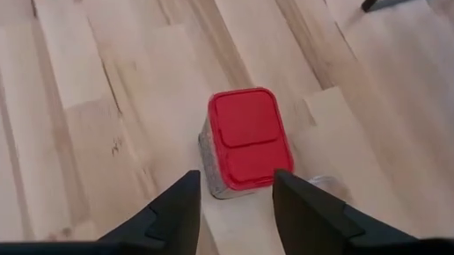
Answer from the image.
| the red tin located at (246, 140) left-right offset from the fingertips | 0.012m right |
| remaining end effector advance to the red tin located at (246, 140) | 0.074m |
